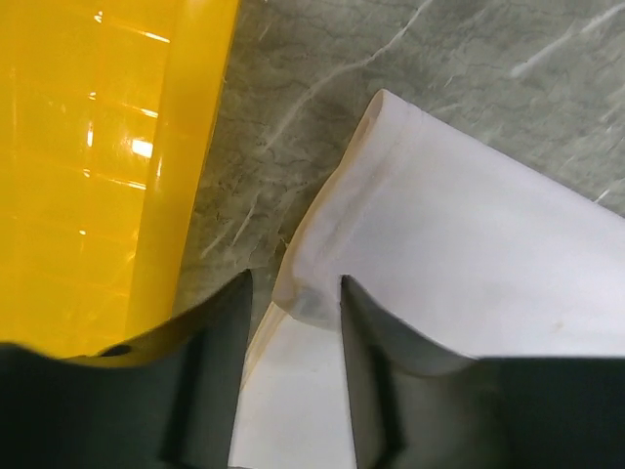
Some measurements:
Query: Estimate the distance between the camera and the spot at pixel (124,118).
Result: roughly 141 millimeters
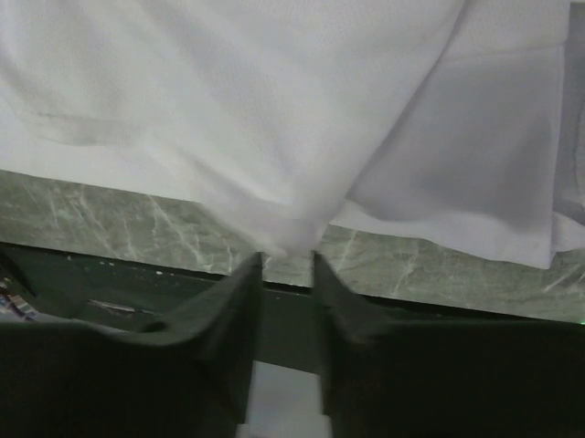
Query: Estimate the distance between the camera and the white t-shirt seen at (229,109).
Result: roughly 164 millimeters
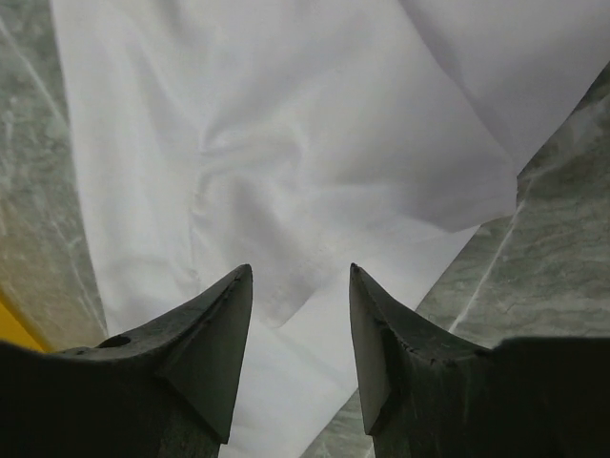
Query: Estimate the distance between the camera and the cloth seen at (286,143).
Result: roughly 177 millimeters
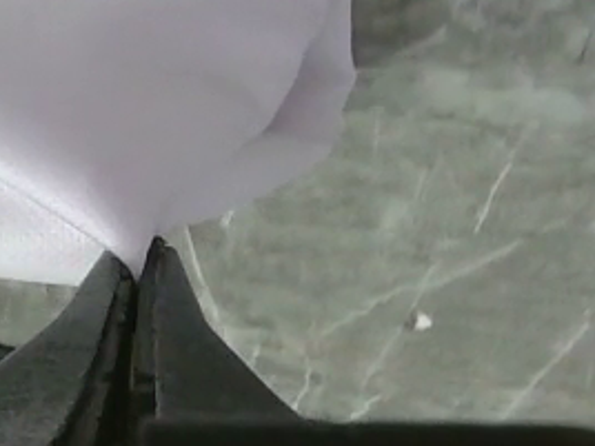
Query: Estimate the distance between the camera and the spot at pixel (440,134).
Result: roughly 288 millimeters
